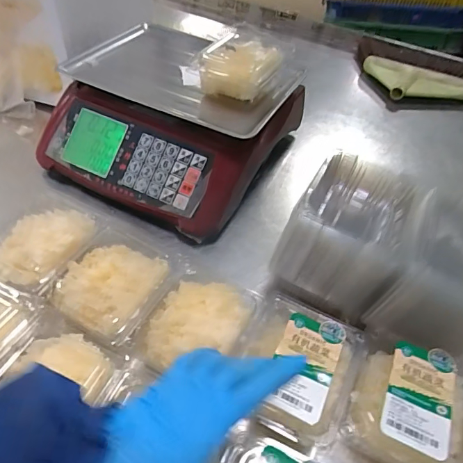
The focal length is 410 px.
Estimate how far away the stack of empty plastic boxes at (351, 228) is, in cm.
48.9
